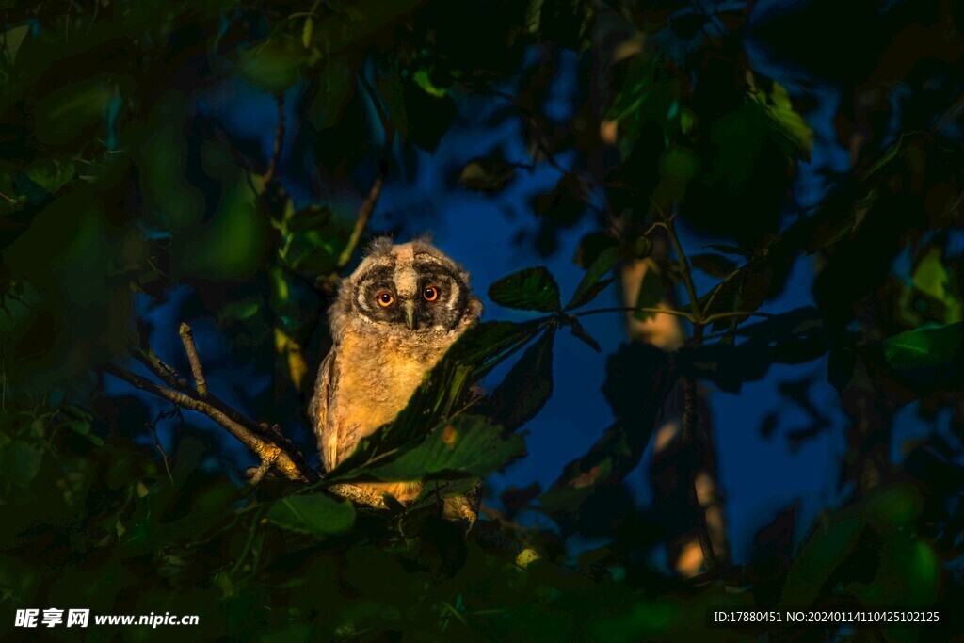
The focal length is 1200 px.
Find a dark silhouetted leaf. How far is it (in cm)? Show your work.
Position in the image: (619, 433)
Opposite edges: (562, 522), (660, 350)
Span in the image = √((660 − 562)² + (522 − 350)²) = 198 px
True span ≈ 12.4 cm
Depth = focal length × true span / span in the image = 1200 × 12.4 / 198 = 75.2 cm
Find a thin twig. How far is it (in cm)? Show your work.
Position in the image: (692, 453)
Opposite edges: (694, 324), (708, 569)
Span in the image = √((708 − 694)² + (569 − 324)²) = 245 px
True span ≈ 16.4 cm
Depth = focal length × true span / span in the image = 1200 × 16.4 / 245 = 80.3 cm
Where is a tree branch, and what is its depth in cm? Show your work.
Position in the image: (218, 412)
Opposite edges: (132, 353), (319, 478)
Span in the image = √((319 − 132)² + (478 − 353)²) = 225 px
True span ≈ 15.8 cm
Depth = focal length × true span / span in the image = 1200 × 15.8 / 225 = 84.3 cm
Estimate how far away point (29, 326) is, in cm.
71.5
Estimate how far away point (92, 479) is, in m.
0.755
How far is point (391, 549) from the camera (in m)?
0.713
